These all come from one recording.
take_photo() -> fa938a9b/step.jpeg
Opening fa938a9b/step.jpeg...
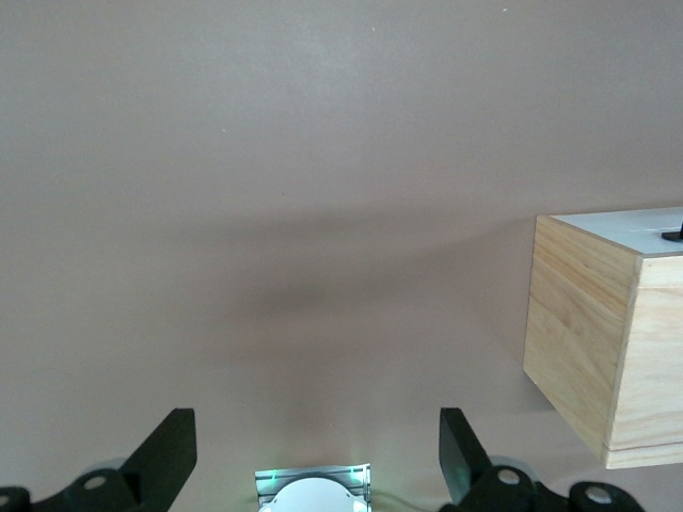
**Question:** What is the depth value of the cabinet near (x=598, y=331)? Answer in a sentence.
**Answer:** The picture puts the cabinet near (x=598, y=331) at a depth of 46.1 cm.

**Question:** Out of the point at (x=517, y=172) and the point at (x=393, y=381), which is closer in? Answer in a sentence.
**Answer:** Depth-wise, of the point at (x=517, y=172) and the point at (x=393, y=381), the nearer is the point at (x=517, y=172).

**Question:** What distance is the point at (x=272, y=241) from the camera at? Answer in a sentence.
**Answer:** The point at (x=272, y=241) appears at a camera distance of 57.2 cm.

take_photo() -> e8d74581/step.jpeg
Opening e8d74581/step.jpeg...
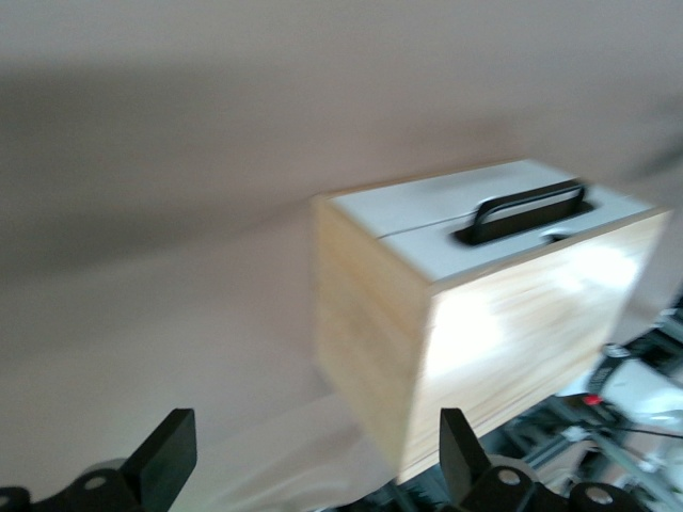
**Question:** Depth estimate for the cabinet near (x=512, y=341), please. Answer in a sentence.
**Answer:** Relative to the camera, the cabinet near (x=512, y=341) sits at a depth of 41.5 cm.

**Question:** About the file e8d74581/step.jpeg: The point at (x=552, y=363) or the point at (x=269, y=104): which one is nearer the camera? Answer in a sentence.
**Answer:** In the comparison between the point at (x=552, y=363) and the point at (x=269, y=104), the closer to the camera is the point at (x=269, y=104).

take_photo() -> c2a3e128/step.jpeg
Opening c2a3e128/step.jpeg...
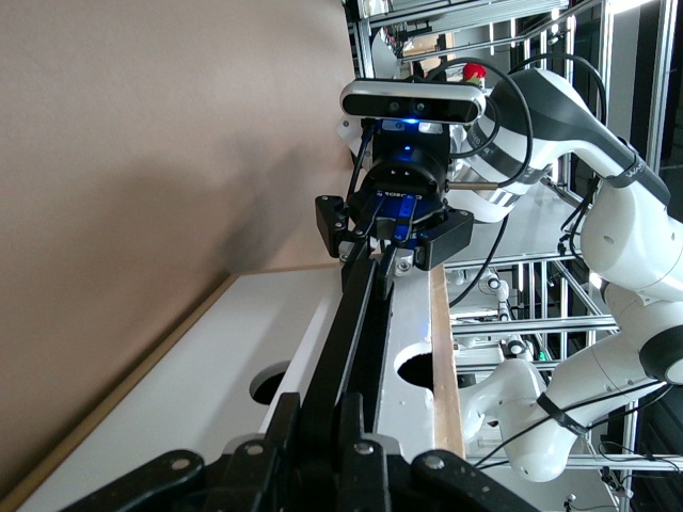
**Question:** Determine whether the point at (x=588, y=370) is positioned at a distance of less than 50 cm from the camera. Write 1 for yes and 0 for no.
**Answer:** 0

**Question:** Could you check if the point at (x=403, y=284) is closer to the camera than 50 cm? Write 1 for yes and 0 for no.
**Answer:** 1

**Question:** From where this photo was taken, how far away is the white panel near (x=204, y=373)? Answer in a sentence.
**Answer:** Along the camera's viewing axis, the white panel near (x=204, y=373) is 28.1 cm out.

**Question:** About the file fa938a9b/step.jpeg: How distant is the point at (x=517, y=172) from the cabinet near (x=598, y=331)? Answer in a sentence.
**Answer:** The Euclidean distance from the cabinet near (x=598, y=331) to the point at (x=517, y=172) measures 23.1 cm.

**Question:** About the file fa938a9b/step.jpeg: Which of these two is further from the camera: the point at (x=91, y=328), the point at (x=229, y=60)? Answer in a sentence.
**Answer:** Between the point at (x=229, y=60) and the point at (x=91, y=328), the one that lies farther from the camera is the point at (x=91, y=328).

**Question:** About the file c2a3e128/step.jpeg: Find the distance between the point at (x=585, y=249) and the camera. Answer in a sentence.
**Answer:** The z-distance from the camera to the point at (x=585, y=249) is 51.9 cm.

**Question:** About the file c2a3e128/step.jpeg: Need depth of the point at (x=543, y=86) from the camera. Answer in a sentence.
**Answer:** The camera is separated from the point at (x=543, y=86) by 40.9 cm.

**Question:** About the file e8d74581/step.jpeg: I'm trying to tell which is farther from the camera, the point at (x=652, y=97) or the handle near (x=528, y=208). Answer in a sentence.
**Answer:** Of the point at (x=652, y=97) and the handle near (x=528, y=208), the one farther from the camera is the point at (x=652, y=97).

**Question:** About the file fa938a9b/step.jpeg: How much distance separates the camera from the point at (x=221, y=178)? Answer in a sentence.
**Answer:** From where the picture was taken, the point at (x=221, y=178) is about 54.0 cm away.

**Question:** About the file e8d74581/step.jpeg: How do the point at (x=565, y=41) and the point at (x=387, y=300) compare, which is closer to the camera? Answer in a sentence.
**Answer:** Comparing how far the point at (x=565, y=41) and the point at (x=387, y=300) are from the camera, the nearer is the point at (x=387, y=300).

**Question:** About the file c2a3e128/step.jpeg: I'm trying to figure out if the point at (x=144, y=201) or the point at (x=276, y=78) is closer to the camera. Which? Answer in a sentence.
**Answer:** The nearer to the camera, of the point at (x=144, y=201) and the point at (x=276, y=78), is the point at (x=144, y=201).

